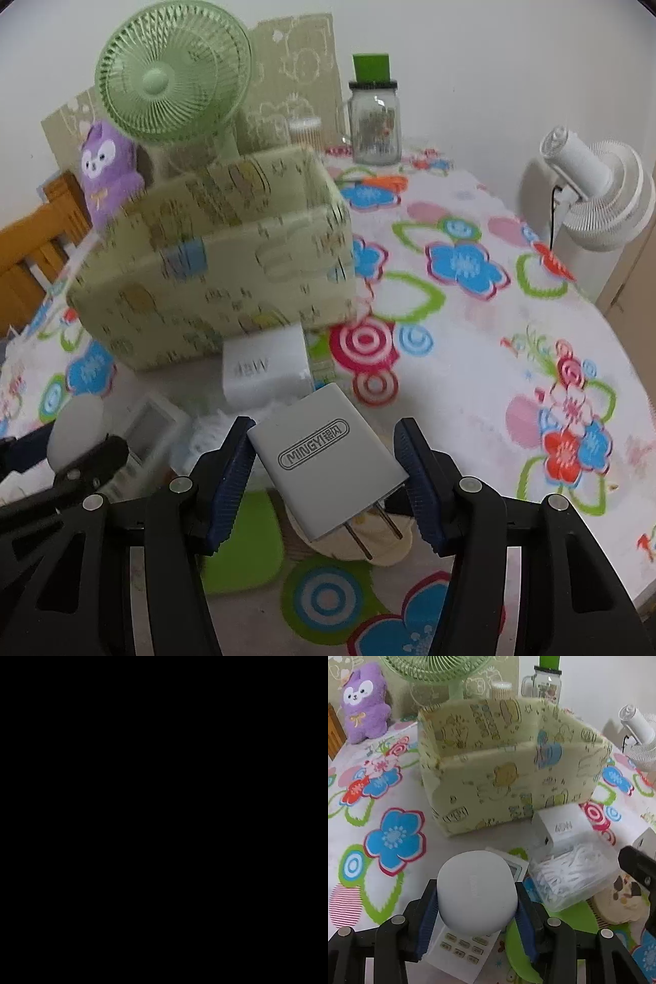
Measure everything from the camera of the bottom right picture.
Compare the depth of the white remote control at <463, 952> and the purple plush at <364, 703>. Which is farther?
purple plush
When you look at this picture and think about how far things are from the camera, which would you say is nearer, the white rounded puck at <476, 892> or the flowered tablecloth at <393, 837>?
white rounded puck
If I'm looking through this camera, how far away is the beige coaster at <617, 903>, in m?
0.149
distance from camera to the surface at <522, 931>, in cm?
8.3
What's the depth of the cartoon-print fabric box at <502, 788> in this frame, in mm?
160
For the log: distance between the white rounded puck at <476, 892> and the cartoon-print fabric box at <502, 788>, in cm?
9.3
